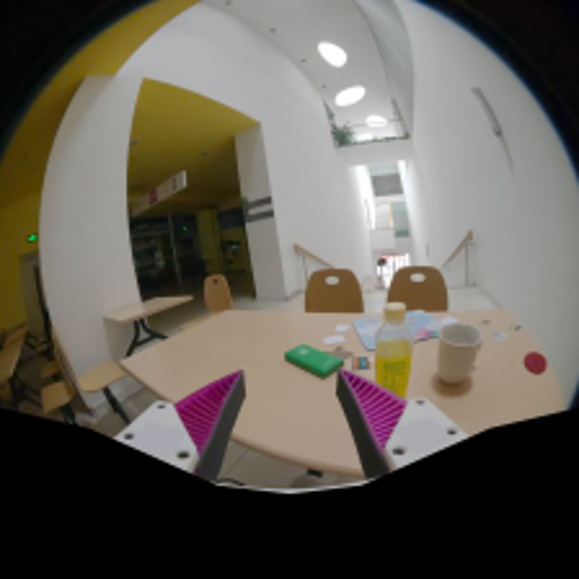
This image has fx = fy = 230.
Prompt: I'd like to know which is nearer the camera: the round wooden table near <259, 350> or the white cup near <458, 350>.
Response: The white cup.

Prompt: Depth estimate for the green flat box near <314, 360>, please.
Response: Approximately 1.6 ft.

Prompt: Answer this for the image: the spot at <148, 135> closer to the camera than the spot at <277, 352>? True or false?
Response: False.

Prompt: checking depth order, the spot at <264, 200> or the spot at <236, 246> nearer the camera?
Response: The spot at <264, 200>.

